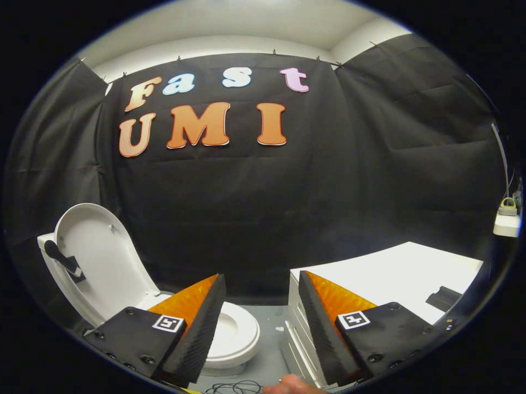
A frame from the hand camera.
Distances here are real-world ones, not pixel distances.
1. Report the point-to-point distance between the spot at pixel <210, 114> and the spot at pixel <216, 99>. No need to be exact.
15 centimetres
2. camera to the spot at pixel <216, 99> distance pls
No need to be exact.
101 centimetres
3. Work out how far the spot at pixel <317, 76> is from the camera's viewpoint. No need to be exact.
105 centimetres
